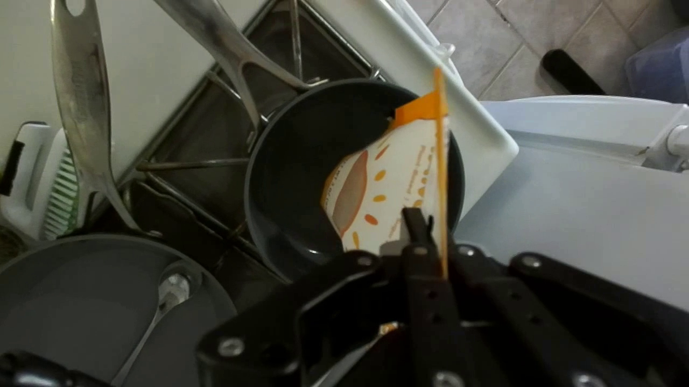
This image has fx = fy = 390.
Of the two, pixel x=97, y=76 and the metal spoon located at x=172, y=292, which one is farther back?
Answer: metal spoon located at x=172, y=292
